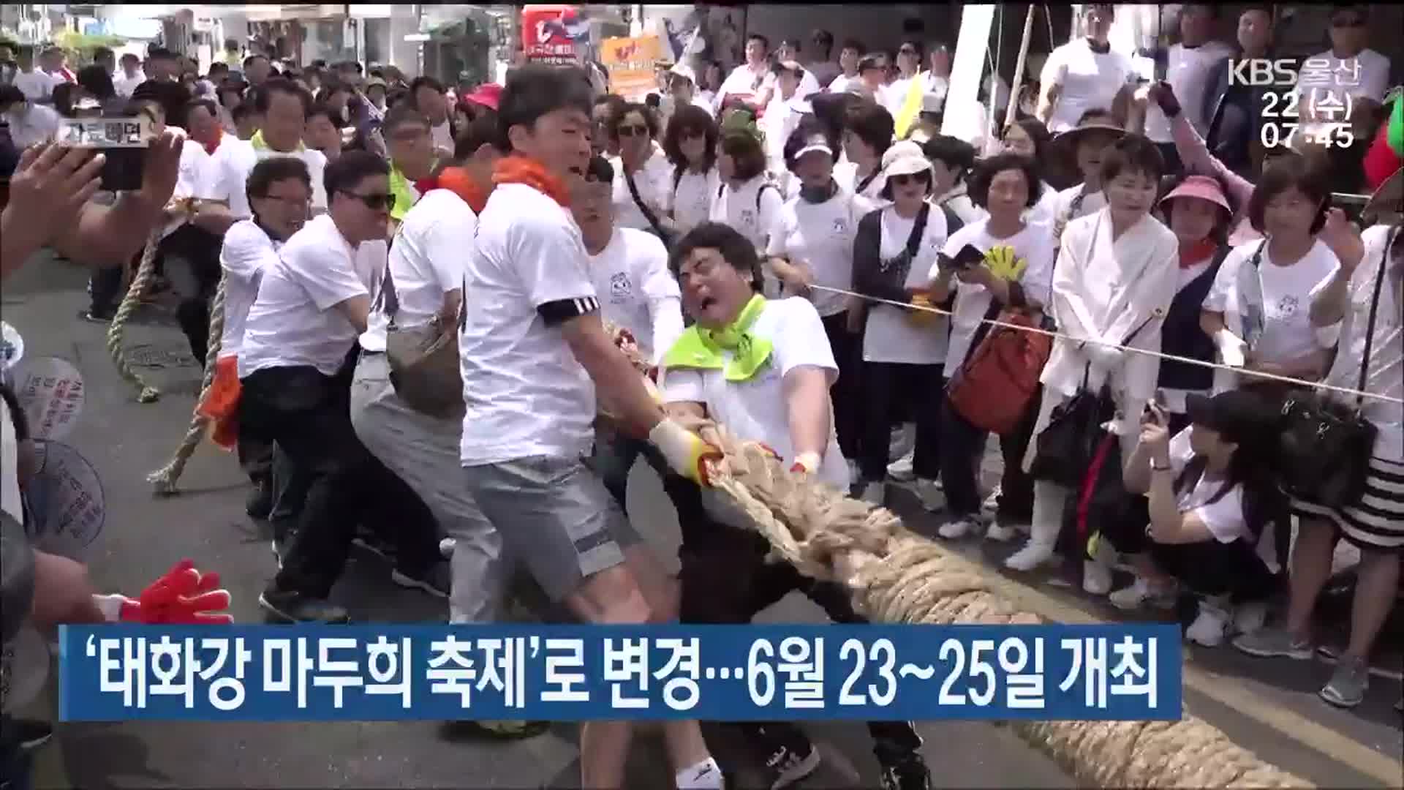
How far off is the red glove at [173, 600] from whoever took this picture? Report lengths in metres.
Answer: 3.981
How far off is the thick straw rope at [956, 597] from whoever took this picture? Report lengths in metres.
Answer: 3.989
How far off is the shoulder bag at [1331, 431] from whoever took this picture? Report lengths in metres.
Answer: 4.737
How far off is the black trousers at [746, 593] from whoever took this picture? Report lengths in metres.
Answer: 4.384
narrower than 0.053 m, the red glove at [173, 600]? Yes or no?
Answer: no
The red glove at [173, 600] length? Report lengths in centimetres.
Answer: 25.7
